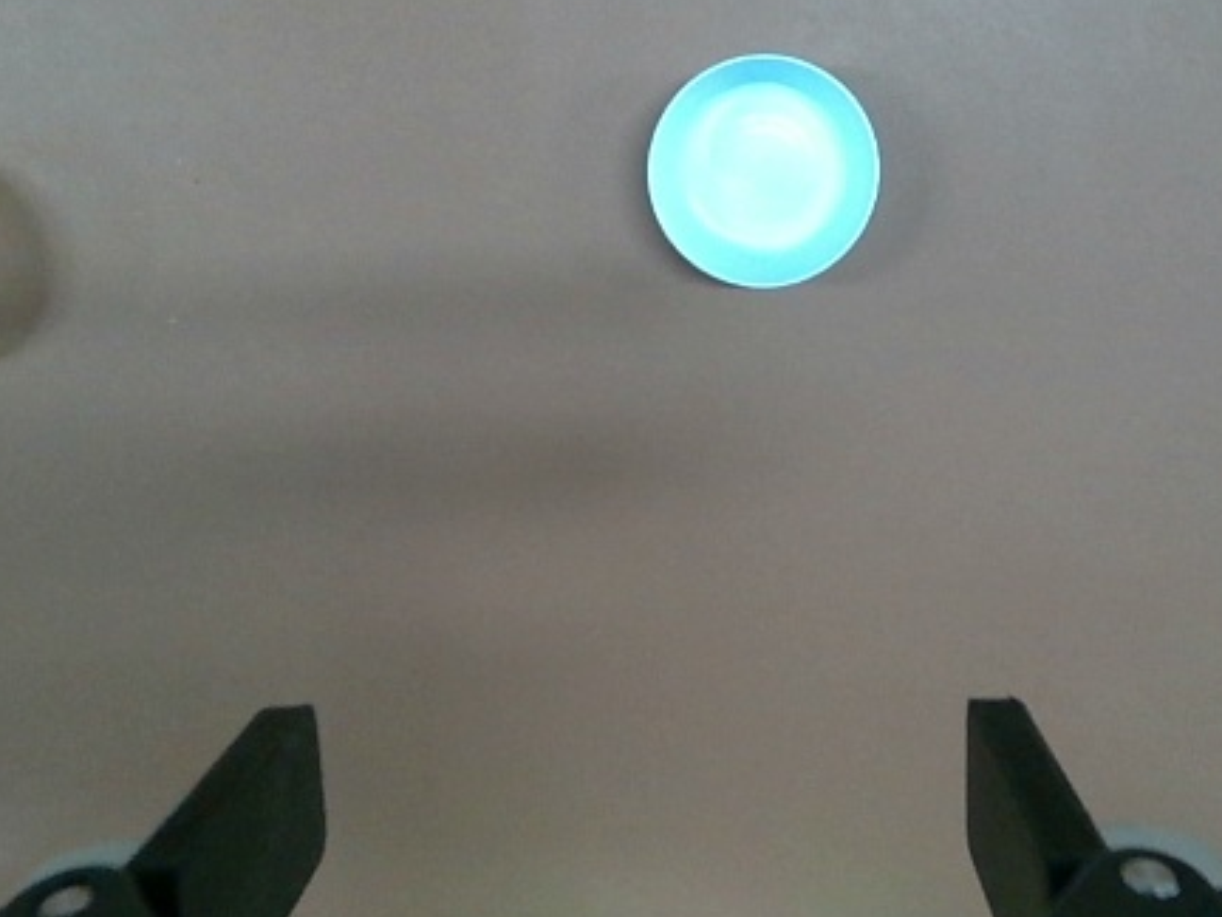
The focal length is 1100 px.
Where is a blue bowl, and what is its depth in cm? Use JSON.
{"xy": [762, 159], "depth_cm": 59.9}
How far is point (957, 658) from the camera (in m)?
0.653
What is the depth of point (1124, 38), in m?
0.586
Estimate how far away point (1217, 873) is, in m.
0.673
